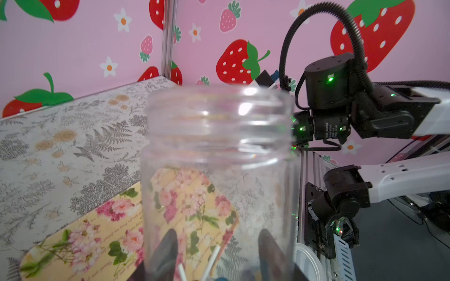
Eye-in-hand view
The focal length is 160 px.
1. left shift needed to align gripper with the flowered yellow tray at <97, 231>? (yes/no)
yes
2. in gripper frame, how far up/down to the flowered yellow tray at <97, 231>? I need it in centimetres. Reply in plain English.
The TCP, moving up or down in the gripper's own frame to center on the flowered yellow tray at <97, 231>, needs to go 15.4 centimetres down.
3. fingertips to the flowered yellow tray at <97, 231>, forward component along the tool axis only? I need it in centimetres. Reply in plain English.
The forward distance from the fingertips along the tool axis to the flowered yellow tray at <97, 231> is 11.4 centimetres.
